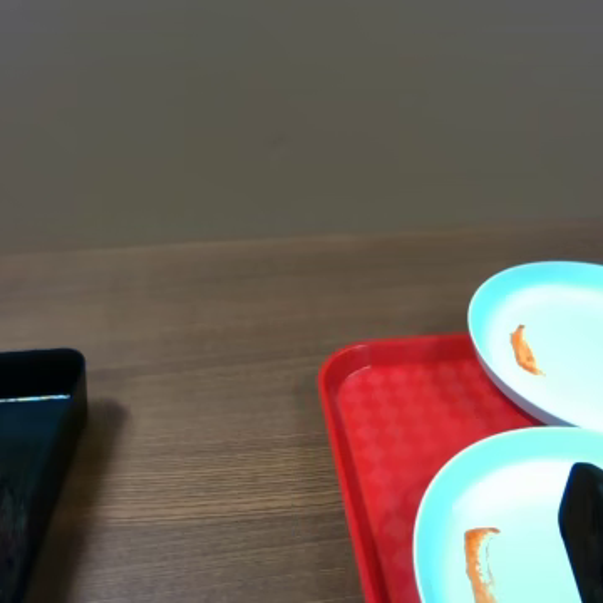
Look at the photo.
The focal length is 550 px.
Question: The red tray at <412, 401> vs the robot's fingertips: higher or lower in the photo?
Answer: higher

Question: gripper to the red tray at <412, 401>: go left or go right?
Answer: right

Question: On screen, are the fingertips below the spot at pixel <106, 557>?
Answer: no

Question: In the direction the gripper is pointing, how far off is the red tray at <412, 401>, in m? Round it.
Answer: 0.23 m

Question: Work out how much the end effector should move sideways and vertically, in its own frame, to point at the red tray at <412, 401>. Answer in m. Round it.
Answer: right: 0.08 m, then down: 0.15 m

